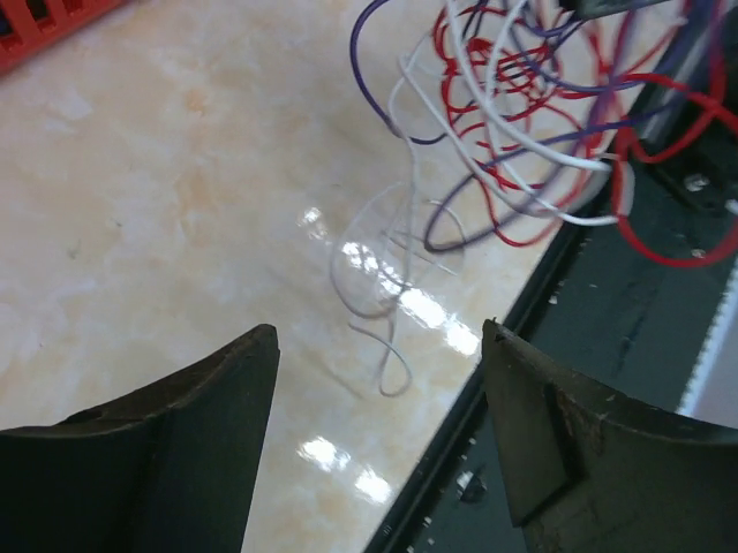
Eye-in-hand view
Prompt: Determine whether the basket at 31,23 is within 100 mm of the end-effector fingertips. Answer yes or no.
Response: No

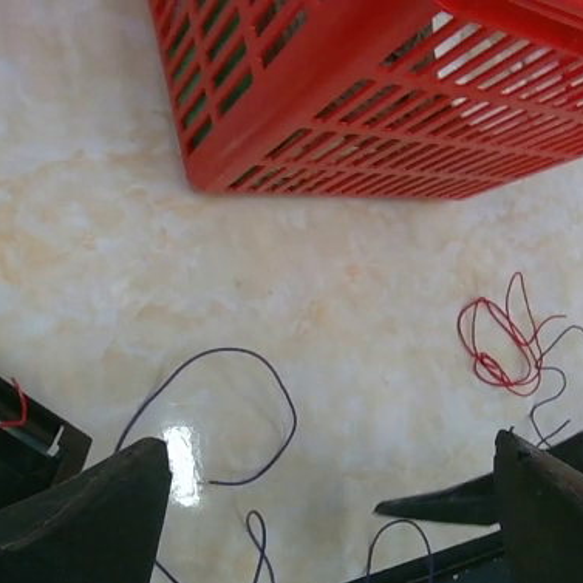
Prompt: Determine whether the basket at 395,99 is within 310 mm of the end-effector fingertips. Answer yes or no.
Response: Yes

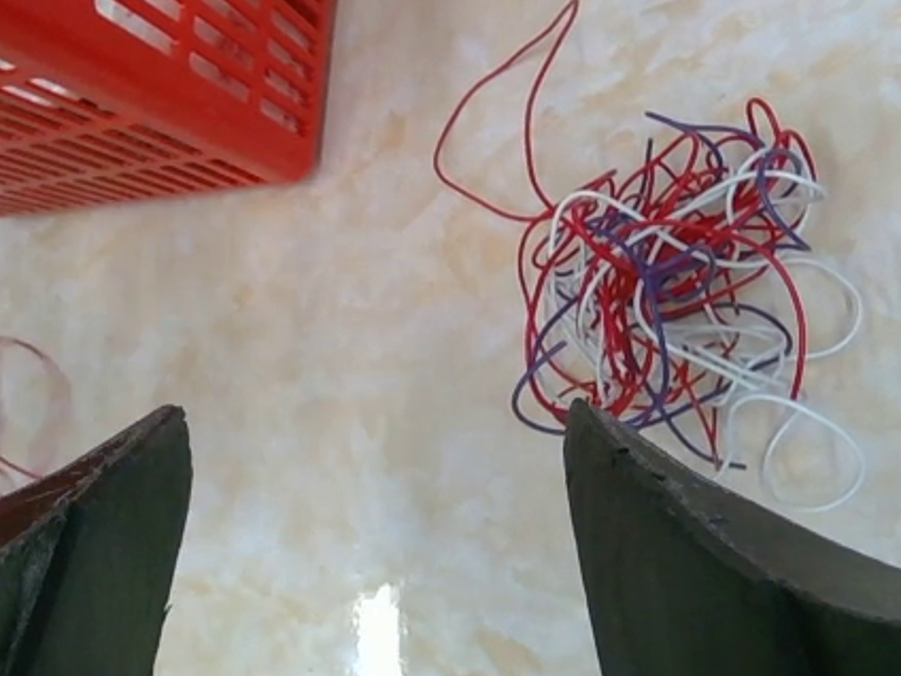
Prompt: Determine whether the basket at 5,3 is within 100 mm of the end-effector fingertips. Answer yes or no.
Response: No

